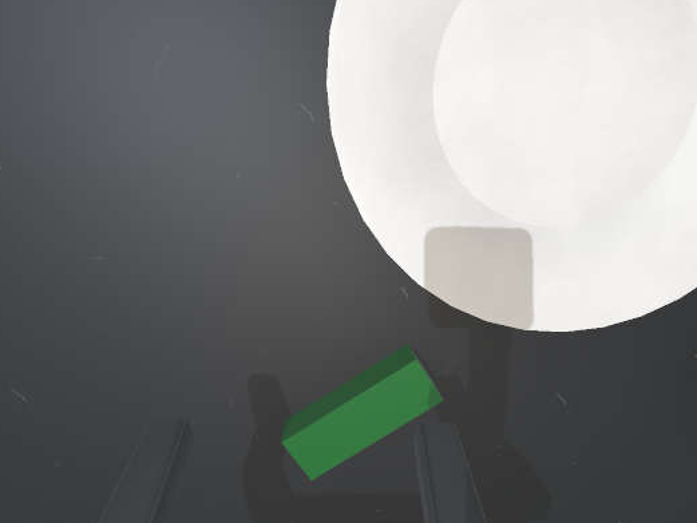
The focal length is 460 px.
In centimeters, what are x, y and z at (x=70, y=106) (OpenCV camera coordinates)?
(-9.9, -5.5, 16.6)

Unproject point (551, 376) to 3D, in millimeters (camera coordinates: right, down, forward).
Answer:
(89, 51, 202)

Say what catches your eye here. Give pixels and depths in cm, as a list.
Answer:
- block (360, 412): 18.0 cm
- plate (575, 105): 17.5 cm

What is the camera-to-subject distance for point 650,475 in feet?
0.71

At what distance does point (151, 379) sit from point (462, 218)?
141mm

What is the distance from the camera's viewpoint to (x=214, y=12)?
16.4 cm

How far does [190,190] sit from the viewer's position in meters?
0.17

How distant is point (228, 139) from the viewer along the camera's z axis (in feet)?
0.57

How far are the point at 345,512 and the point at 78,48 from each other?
21.6 cm

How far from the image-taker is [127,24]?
0.534ft

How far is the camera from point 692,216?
17.9 cm

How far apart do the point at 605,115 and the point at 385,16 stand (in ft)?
0.30

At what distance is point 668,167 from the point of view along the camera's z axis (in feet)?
0.60

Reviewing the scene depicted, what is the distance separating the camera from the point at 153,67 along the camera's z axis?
166 millimetres
